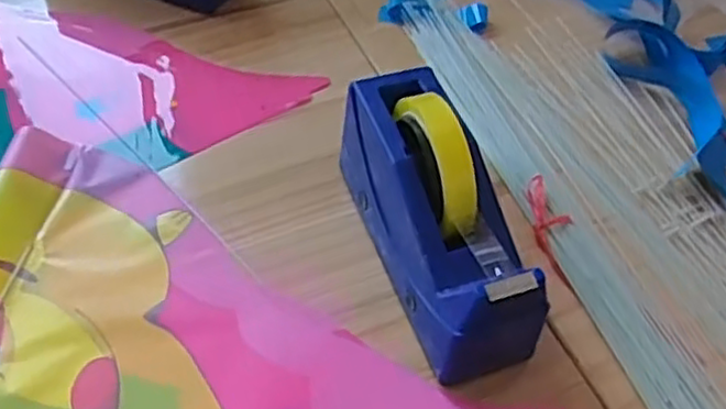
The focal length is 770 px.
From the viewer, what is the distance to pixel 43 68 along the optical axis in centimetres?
64.8

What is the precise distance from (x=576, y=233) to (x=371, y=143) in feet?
0.578

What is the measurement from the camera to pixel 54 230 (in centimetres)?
55.9

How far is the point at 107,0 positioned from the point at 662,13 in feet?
1.732

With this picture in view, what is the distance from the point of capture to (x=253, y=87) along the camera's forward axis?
2.179 feet

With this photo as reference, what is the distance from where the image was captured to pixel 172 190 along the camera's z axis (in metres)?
0.590

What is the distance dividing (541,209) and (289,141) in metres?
0.212

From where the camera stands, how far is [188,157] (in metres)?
0.612

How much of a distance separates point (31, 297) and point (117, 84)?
202 mm

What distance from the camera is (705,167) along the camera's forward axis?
0.635 metres

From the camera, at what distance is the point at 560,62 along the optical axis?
706 millimetres

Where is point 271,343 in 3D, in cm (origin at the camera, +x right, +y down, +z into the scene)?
(-6.2, 9.4, 51.8)

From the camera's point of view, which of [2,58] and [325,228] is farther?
[2,58]

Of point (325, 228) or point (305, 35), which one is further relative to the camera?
point (305, 35)

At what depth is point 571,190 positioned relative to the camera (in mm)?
610

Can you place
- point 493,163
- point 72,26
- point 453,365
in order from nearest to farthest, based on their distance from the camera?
1. point 453,365
2. point 493,163
3. point 72,26

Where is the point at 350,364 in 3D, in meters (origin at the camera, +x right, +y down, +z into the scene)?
(-0.008, 0.107, 0.514)

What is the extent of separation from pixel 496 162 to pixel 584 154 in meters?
0.078

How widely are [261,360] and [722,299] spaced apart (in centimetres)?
33.2

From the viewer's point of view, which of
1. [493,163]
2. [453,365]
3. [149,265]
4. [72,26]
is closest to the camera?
[453,365]

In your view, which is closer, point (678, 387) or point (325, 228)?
point (678, 387)

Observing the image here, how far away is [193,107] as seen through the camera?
25.27 inches

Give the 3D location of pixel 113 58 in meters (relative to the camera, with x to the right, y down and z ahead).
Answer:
(-0.213, -0.125, 0.658)
